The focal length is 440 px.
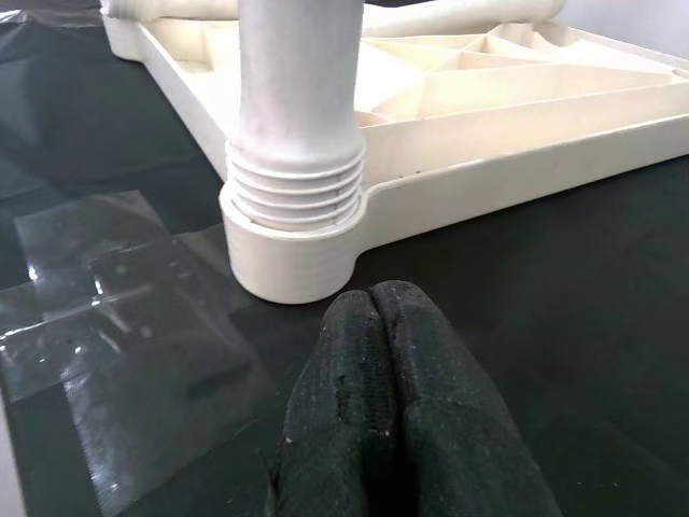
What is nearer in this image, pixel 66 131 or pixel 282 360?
pixel 282 360

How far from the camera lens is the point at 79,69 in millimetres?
307

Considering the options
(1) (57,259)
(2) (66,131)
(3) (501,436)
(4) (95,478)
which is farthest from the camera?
(2) (66,131)

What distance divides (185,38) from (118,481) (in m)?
0.322

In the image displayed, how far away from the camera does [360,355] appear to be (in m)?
0.065

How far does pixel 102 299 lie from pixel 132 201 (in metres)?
0.063

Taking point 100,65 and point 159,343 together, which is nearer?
point 159,343

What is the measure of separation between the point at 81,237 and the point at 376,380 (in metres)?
0.167

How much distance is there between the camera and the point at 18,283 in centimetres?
15.9

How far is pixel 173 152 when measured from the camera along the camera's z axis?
0.778ft

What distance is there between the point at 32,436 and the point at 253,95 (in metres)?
0.108

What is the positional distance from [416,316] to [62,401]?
11.1 cm

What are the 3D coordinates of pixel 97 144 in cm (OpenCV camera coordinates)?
(-13.5, -6.4, 23.7)

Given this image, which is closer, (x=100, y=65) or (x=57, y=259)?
(x=57, y=259)

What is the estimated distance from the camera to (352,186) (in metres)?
0.143

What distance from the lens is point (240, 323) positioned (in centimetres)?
15.4

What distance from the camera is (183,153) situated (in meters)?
0.237

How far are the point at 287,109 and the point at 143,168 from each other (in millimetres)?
137

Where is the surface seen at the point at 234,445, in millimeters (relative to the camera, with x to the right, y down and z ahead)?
(-31, 51, 122)

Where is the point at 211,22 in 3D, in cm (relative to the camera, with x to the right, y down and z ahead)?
(-10.4, -18.3, 33.3)

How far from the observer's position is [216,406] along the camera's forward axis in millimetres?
130

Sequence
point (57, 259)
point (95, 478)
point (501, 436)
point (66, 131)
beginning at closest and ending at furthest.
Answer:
1. point (501, 436)
2. point (95, 478)
3. point (57, 259)
4. point (66, 131)

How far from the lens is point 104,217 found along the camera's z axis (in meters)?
0.193
